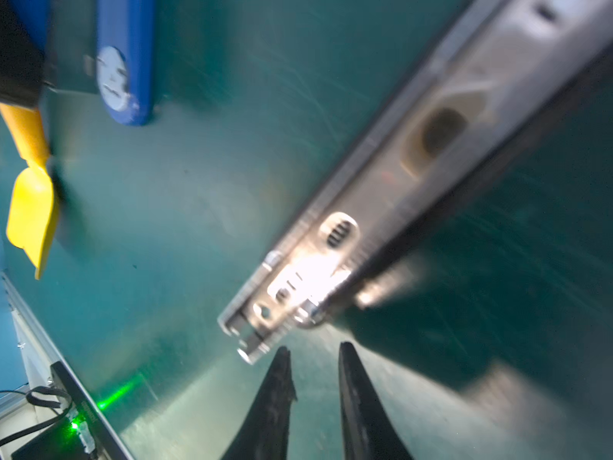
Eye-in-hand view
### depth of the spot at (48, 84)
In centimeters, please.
10.3 centimeters.

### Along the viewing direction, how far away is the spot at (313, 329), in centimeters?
I'd say 11.4 centimeters.

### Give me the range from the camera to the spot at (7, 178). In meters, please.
Its depth is about 0.310 meters.

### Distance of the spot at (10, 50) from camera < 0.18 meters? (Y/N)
Y

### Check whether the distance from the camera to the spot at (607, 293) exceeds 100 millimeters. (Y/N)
N

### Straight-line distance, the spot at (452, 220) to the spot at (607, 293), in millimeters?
Estimated: 36 millimeters.

